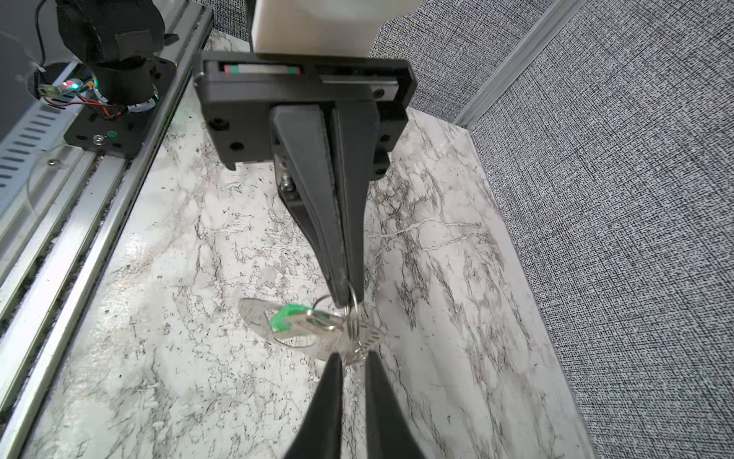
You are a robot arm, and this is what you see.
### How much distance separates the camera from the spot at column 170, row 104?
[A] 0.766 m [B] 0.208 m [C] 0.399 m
C

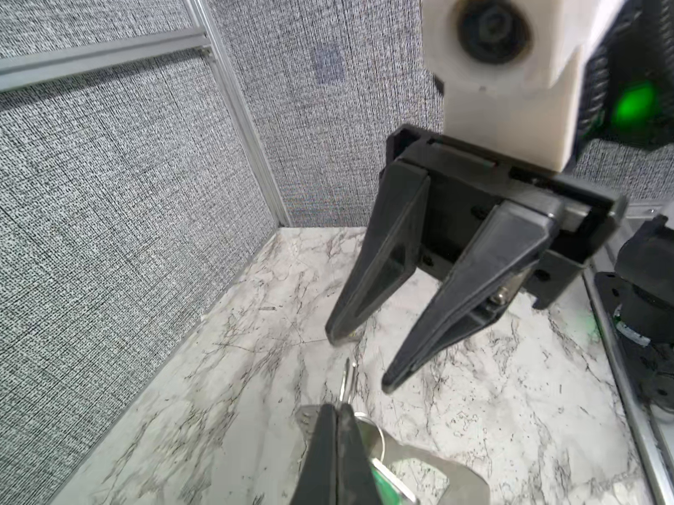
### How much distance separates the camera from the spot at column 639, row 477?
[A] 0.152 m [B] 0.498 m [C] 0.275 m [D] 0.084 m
C

